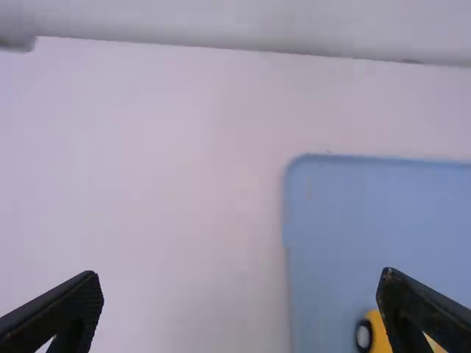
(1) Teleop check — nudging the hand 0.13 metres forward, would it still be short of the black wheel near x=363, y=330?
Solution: No
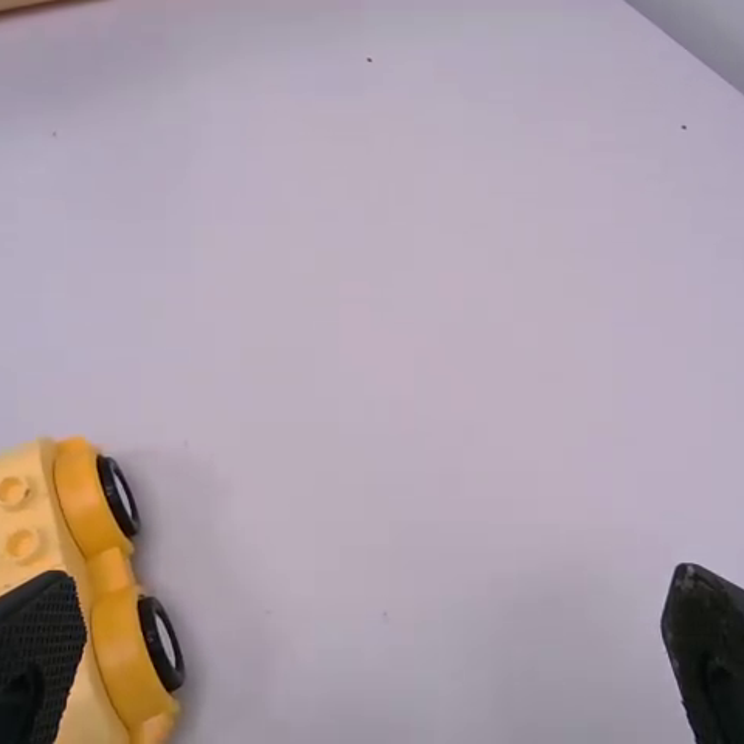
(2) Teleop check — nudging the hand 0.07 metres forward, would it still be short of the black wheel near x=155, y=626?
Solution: No
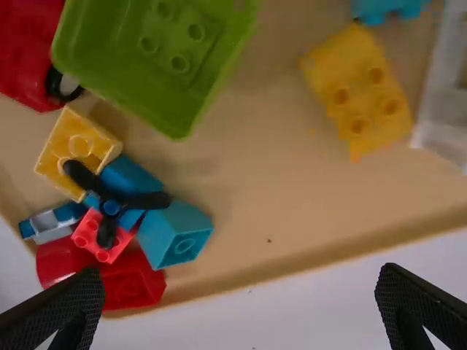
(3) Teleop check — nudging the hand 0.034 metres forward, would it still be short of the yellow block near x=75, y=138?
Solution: Yes
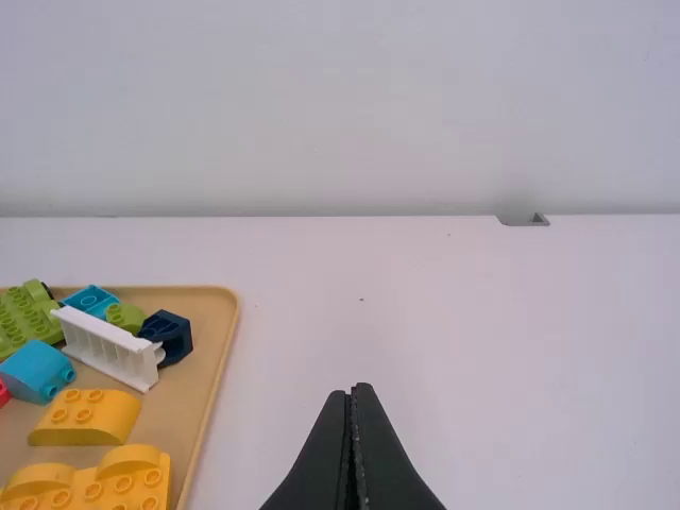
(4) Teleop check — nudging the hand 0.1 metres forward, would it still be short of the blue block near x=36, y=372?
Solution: Yes
